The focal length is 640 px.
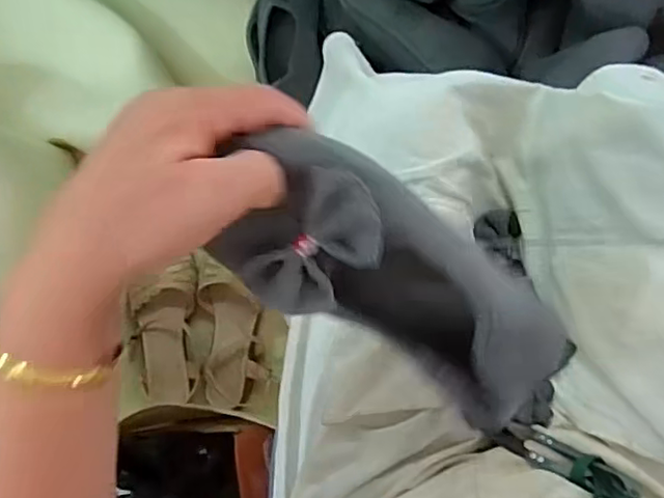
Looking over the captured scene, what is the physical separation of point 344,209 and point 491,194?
0.241 meters

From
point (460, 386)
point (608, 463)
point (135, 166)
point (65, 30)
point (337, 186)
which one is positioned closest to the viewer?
point (135, 166)

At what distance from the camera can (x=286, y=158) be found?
29.2cm

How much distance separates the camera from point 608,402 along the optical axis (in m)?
0.425

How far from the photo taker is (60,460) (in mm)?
279

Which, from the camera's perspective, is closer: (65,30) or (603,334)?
(603,334)

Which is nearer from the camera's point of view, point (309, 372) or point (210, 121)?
point (210, 121)

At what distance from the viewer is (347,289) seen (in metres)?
0.355

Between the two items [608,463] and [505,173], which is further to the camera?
[505,173]

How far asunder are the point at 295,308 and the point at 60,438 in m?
0.118

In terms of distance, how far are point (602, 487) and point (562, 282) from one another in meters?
0.133

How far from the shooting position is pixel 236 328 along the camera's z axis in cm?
88.1

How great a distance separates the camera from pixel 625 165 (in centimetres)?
41.5

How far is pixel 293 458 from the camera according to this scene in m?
0.462

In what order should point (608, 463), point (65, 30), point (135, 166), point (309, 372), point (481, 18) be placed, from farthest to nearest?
point (65, 30)
point (481, 18)
point (309, 372)
point (608, 463)
point (135, 166)

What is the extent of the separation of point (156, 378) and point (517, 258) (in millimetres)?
556

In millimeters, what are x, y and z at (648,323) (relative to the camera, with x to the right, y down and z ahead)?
(205, 48, 415)

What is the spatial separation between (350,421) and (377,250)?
175mm

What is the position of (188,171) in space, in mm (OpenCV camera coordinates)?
(-59, -32, 262)

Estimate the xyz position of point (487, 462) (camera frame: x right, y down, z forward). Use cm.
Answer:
(10.3, 14.2, 42.6)

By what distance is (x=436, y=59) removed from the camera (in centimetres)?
76.6

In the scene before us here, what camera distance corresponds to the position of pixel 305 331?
46.9 centimetres

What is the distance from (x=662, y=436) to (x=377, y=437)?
182 mm
